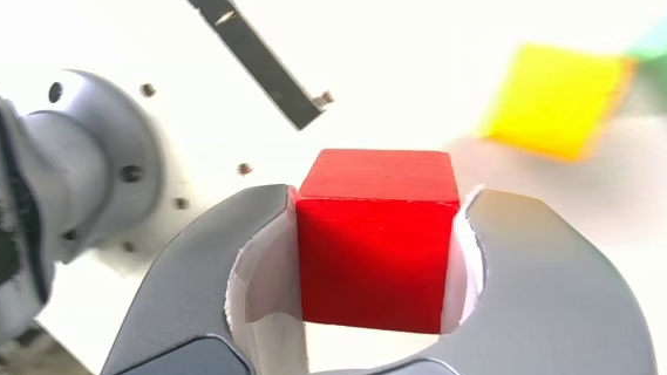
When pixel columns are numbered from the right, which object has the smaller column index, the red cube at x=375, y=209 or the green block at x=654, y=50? the green block
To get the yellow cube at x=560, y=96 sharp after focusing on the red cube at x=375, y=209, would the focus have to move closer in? no
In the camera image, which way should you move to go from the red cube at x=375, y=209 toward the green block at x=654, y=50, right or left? right
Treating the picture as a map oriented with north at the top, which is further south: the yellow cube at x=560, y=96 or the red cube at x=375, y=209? the red cube
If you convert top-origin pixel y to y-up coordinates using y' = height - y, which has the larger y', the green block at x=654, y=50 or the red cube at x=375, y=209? the green block
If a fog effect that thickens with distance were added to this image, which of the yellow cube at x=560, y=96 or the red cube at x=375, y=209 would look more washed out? the yellow cube
